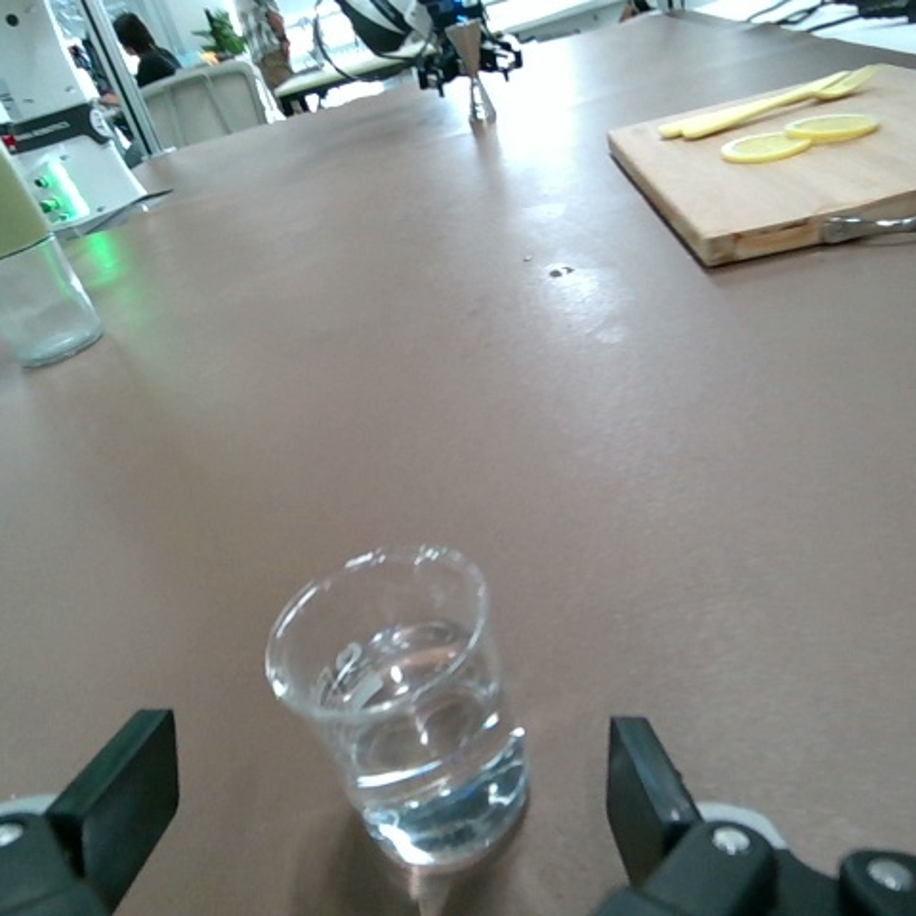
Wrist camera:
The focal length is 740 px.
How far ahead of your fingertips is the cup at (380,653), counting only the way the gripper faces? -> 0.019 m
